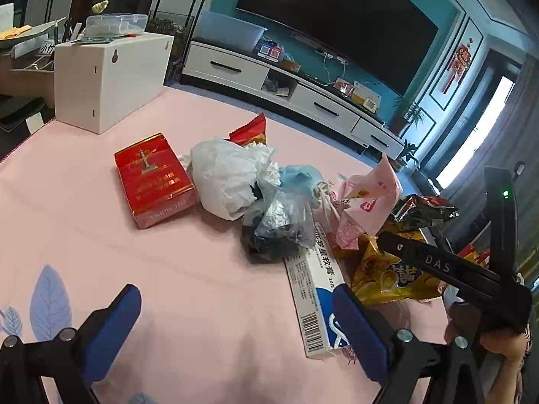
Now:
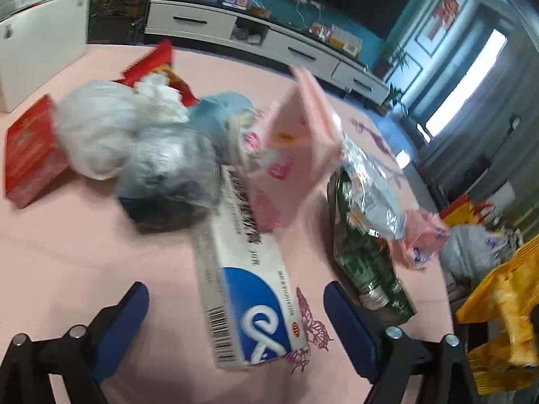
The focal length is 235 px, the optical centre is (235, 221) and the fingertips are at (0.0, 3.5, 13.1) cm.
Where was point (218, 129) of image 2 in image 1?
[310, 195]
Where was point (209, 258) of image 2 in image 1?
[303, 282]
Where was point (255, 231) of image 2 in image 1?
[329, 266]
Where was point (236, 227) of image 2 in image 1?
[320, 263]
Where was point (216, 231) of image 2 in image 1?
[309, 265]
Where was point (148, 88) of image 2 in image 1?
[262, 156]
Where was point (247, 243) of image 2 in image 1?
[326, 273]
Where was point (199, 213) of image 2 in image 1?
[299, 252]
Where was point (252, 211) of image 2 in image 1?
[327, 253]
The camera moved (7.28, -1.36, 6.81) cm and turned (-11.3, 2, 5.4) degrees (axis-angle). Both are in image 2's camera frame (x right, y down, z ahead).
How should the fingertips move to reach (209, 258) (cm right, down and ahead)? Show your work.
Match in image 1: (303, 282)
Lens distortion: too large to triangulate
Estimated depth ≈ 13.8 cm
Right of the camera = (x - centre x) · depth / focal length = (209 - 235) · 13.8 / 235 = -1.5 cm
Down from the camera = (y - centre y) · depth / focal length = (258 - 221) · 13.8 / 235 = 2.2 cm
From the fingertips = (right, down, depth) - fingertips = (-1.5, 2.2, 13.8) - (0.0, 3.5, 13.1) = (-1.5, -1.3, 0.7) cm
Between the fingers? maybe
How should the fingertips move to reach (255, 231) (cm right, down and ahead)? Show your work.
Match in image 1: (329, 266)
Lens distortion: too large to triangulate
Estimated depth ≈ 14.9 cm
Right of the camera = (x - centre x) · depth / focal length = (255 - 235) · 14.9 / 235 = 1.3 cm
Down from the camera = (y - centre y) · depth / focal length = (231 - 221) · 14.9 / 235 = 0.6 cm
From the fingertips = (right, down, depth) - fingertips = (1.3, 0.6, 14.9) - (0.0, 3.5, 13.1) = (1.3, -2.9, 1.8) cm
Between the fingers? no
